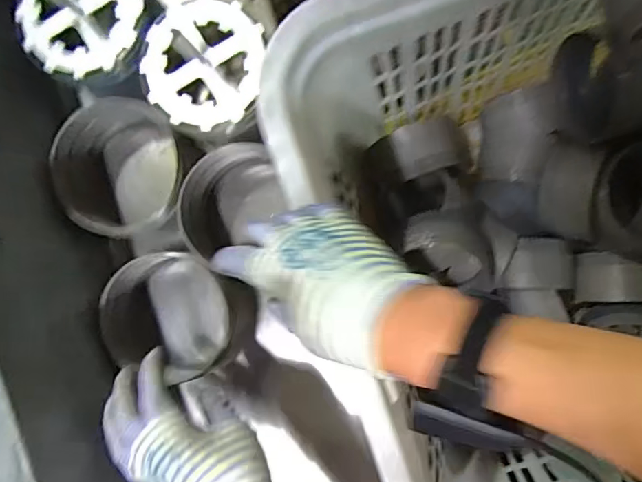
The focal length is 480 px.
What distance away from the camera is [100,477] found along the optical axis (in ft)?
1.507

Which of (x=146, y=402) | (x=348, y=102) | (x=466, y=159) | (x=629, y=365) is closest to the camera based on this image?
(x=629, y=365)

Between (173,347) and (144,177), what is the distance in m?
0.194

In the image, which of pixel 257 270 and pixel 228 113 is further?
pixel 228 113

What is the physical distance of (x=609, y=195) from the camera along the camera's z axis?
1.794ft

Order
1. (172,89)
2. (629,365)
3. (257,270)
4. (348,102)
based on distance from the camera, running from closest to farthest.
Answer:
(629,365) < (257,270) < (172,89) < (348,102)

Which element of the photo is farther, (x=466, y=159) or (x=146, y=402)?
(x=466, y=159)

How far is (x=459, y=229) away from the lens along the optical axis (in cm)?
61.5

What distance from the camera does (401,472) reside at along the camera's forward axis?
15.39 inches

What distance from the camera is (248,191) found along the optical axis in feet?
1.930

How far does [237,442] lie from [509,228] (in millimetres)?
429

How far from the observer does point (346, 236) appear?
0.320 meters

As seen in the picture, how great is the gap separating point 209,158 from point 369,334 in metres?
0.343

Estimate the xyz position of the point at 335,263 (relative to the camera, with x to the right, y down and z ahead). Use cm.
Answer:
(1.0, 1.4, 30.1)

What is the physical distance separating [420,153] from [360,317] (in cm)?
43.9

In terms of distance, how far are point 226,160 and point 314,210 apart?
0.231 metres

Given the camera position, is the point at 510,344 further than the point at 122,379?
No

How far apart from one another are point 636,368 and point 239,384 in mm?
435

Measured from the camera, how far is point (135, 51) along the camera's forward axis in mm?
524

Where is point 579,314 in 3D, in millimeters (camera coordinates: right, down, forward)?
(381, 108, 660)

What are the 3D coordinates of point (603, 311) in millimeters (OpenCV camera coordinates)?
(404, 101, 636)

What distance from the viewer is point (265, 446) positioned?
0.555m

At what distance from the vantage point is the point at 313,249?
1.018 feet
